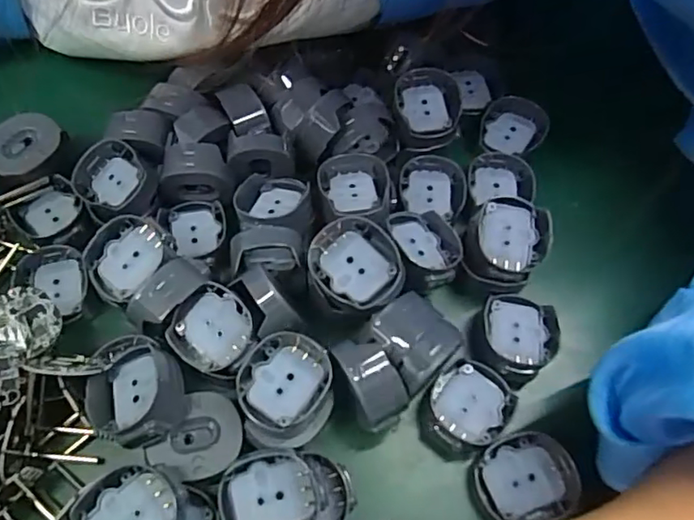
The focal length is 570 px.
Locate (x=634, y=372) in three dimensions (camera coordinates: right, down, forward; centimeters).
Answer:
(6.8, 2.7, 14.1)

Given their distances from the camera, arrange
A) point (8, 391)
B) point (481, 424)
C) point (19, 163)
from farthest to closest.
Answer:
1. point (19, 163)
2. point (481, 424)
3. point (8, 391)

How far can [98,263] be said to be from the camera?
18.3cm

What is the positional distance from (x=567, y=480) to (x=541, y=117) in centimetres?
13.7

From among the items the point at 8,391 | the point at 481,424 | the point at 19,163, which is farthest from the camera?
the point at 19,163

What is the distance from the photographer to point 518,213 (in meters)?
0.200

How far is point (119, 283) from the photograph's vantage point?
7.13 inches

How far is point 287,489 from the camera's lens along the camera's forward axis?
154mm

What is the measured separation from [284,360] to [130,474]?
5.3 centimetres

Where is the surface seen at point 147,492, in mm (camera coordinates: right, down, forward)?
(-54, 63, 148)

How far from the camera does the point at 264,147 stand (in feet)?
0.668

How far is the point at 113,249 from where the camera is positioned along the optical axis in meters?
0.184

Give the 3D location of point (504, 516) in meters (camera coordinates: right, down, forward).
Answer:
(0.045, 0.074, 0.166)

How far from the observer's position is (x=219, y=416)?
0.542 feet

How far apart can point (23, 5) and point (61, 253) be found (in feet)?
0.348

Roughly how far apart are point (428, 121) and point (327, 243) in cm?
7.5

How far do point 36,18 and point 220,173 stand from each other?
10.9cm

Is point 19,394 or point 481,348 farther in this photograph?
point 481,348

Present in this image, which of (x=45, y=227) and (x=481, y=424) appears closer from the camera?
(x=481, y=424)

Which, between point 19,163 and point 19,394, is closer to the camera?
point 19,394

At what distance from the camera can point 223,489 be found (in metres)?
0.153

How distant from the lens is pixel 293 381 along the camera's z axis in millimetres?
167

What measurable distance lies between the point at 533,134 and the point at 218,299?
0.144m
